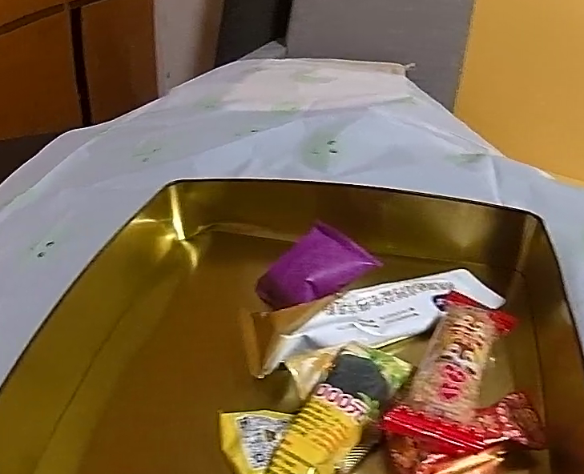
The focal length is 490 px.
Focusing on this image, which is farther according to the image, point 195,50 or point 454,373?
point 195,50

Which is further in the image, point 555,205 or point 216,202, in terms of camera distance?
point 555,205

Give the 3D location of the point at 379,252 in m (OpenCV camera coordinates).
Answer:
(0.064, 0.011, 0.361)

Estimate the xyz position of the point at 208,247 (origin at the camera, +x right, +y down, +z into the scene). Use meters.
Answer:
(-0.065, 0.006, 0.382)

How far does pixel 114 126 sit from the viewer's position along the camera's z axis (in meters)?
0.651

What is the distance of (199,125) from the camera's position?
0.615 metres

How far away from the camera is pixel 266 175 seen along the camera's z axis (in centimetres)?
47.7

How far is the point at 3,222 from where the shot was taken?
458mm

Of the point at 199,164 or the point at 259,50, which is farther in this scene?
the point at 259,50

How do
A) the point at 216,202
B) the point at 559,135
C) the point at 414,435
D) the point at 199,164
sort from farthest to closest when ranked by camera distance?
the point at 559,135 > the point at 199,164 > the point at 216,202 > the point at 414,435

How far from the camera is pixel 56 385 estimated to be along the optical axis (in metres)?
0.249

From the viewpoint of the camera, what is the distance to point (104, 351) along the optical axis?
29.4 centimetres

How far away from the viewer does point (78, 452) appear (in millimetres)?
232

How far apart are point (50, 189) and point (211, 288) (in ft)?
0.935

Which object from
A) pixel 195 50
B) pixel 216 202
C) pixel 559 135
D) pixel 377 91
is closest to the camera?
pixel 216 202

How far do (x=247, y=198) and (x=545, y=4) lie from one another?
846 mm

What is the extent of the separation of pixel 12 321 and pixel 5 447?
0.152 metres

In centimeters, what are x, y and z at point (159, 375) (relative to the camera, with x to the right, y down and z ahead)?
(-8.1, 7.7, 27.6)

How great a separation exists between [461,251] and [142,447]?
25.2 cm

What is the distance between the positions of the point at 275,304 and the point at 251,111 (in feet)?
1.332

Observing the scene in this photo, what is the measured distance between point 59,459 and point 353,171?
35.7 centimetres

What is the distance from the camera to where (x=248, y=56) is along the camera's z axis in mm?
1001

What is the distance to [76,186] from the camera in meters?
0.500
